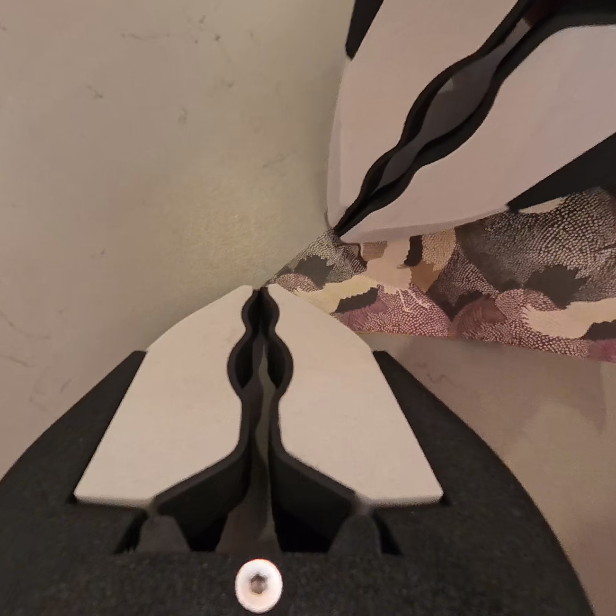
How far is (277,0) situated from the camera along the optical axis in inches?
6.80

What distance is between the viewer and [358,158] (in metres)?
0.122

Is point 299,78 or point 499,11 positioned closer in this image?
point 499,11

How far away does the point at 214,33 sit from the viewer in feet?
0.544

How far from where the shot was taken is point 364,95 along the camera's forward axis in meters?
0.111

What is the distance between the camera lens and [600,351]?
122mm

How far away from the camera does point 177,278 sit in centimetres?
14.3

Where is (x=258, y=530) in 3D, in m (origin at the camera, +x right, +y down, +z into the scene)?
(-0.018, 0.078, 0.129)

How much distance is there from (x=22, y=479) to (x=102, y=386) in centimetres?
2.4

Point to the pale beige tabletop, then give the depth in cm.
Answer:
(56, 161), 14.7 cm

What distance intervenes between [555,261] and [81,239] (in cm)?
16.4

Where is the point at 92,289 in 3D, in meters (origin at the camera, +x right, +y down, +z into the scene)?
(-0.084, -0.007, 0.138)

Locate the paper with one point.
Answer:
[499, 289]

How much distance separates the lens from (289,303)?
4.49 inches

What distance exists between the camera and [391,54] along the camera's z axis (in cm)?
10.2

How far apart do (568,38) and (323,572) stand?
11.0cm

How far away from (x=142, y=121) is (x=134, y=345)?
0.093m
